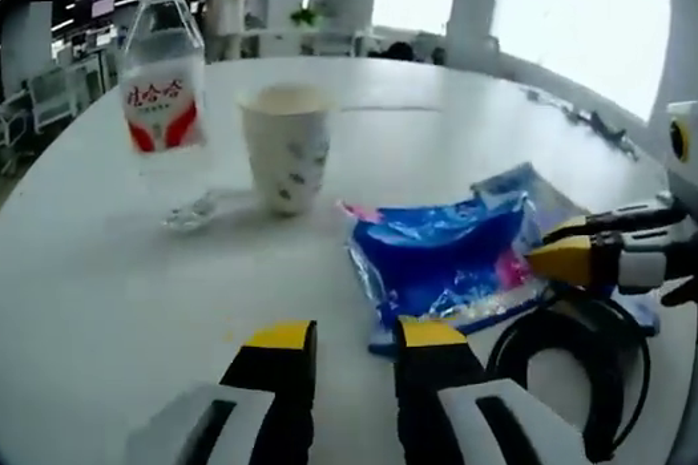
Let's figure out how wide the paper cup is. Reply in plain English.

Around 0.052 m across.

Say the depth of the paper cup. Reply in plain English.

The paper cup sits about 0.158 m away.

